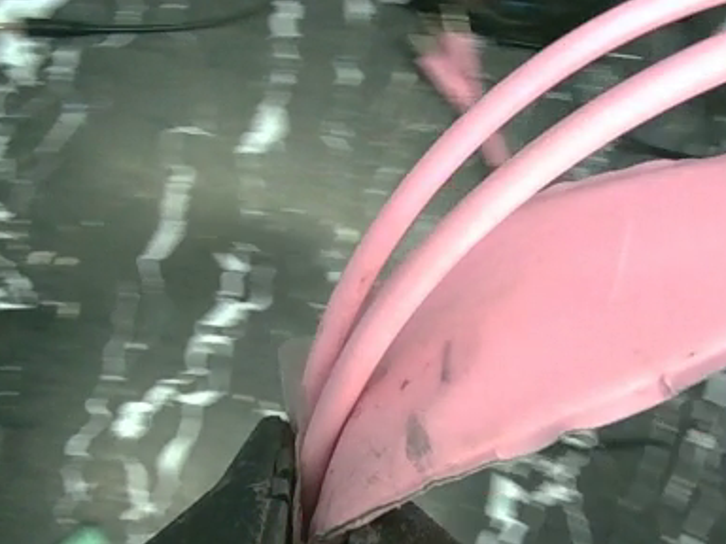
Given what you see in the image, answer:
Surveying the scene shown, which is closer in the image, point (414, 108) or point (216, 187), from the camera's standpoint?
point (216, 187)

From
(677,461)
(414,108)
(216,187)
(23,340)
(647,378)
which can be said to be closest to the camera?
(647,378)

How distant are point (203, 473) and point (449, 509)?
0.473ft

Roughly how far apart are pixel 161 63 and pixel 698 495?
0.413 m

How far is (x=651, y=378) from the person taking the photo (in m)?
0.090

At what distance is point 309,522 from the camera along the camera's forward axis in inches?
4.08

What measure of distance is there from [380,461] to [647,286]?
3.8cm

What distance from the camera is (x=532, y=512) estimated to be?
0.481 meters

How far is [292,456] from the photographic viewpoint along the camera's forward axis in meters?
0.122

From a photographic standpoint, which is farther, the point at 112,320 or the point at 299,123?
the point at 299,123

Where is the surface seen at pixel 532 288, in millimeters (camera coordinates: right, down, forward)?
(21, 2, 103)

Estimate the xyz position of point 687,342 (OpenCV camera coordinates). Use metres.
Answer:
(0.036, 0.008, 0.092)

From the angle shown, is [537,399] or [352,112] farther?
[352,112]

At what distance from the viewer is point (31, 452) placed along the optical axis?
0.391m

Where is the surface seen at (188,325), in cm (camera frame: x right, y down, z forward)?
(-8.9, 2.8, 41.4)

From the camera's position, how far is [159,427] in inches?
16.17

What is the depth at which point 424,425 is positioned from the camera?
97 mm

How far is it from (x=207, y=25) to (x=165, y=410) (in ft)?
0.635

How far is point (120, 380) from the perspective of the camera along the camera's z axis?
404mm

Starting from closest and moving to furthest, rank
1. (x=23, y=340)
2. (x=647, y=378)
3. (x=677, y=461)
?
(x=647, y=378) < (x=23, y=340) < (x=677, y=461)

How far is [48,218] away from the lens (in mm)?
391

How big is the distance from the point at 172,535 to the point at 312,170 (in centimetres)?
35.2

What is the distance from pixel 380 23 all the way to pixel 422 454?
377 mm
